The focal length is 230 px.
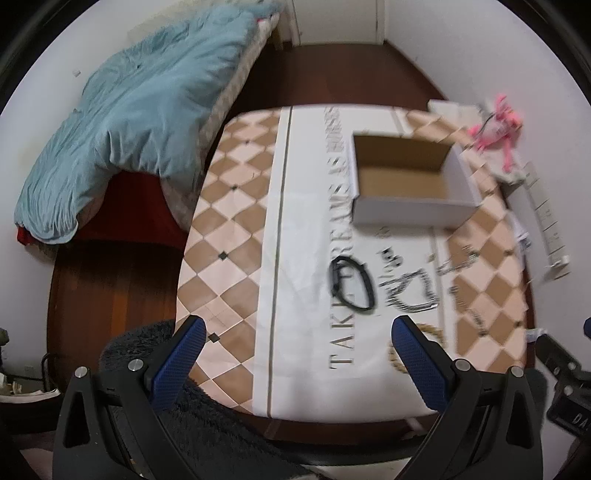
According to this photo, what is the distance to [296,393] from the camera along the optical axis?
0.244 m

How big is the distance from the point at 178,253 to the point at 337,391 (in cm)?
82.1

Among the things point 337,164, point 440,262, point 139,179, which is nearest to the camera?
point 440,262

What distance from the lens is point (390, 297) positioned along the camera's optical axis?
0.272 m

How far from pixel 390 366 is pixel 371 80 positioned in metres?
1.654

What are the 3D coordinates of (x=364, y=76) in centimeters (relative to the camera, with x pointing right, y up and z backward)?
(47.4, 123.1, -119.7)

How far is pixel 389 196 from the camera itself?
1.053 feet

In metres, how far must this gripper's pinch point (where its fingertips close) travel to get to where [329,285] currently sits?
0.163

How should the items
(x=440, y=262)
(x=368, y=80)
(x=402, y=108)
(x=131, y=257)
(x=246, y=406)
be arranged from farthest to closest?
(x=368, y=80) → (x=402, y=108) → (x=131, y=257) → (x=440, y=262) → (x=246, y=406)

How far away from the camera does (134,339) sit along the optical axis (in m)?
0.250

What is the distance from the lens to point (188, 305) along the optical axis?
11.88 inches

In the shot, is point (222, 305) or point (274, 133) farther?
point (274, 133)

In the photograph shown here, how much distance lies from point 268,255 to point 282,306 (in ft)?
0.243

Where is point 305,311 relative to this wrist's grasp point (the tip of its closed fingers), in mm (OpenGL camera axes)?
(11, -42, -150)

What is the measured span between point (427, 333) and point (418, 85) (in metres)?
1.718

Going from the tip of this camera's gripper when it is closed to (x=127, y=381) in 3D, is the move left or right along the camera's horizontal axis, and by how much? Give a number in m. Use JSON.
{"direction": "left", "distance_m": 0.059}

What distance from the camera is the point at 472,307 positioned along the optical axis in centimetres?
24.5

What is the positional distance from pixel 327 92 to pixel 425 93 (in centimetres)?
70.1

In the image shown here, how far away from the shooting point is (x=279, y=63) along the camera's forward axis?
140.8 centimetres

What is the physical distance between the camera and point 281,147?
0.390 m

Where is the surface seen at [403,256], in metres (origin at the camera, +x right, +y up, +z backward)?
(0.147, -0.007, -0.288)

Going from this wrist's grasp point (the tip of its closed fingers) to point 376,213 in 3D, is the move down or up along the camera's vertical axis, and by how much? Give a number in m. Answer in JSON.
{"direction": "up", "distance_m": 0.083}

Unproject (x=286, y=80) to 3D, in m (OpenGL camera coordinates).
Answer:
(-0.075, 1.194, -1.259)

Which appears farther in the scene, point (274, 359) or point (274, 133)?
point (274, 133)

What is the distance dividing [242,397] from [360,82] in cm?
167.7

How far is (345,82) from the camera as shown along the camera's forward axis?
46.34 inches

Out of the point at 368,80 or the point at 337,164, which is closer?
the point at 337,164
